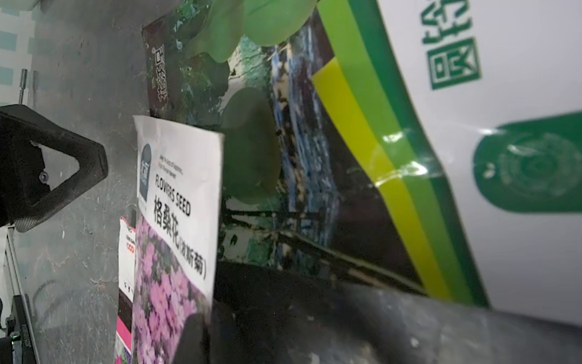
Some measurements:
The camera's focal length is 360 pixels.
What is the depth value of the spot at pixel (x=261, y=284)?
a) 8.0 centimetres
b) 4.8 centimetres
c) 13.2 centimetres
c
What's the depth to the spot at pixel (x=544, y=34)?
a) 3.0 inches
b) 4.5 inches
a
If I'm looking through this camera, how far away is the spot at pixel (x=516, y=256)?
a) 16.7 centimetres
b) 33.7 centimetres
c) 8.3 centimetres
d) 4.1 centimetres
c
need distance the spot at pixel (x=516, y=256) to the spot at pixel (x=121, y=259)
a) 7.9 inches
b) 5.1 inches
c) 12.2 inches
a
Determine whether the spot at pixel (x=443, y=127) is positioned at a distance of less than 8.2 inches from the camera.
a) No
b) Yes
b
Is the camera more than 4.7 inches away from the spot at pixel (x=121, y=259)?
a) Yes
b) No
a
